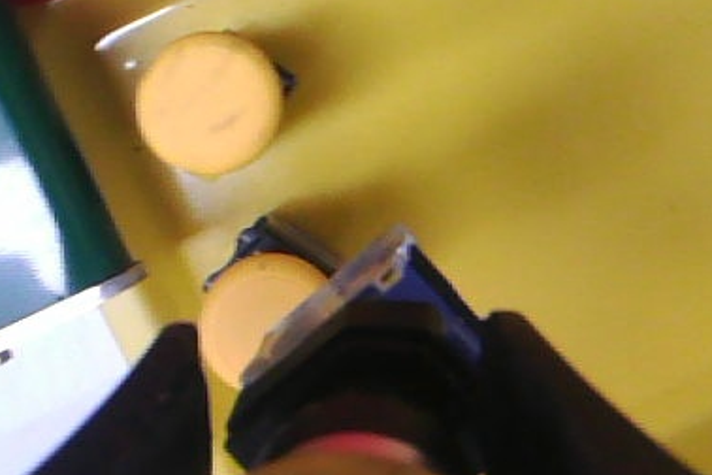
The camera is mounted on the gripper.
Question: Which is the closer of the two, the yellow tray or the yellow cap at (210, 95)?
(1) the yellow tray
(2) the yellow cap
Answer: 2

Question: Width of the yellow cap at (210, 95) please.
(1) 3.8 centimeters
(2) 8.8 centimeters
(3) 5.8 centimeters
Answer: 1

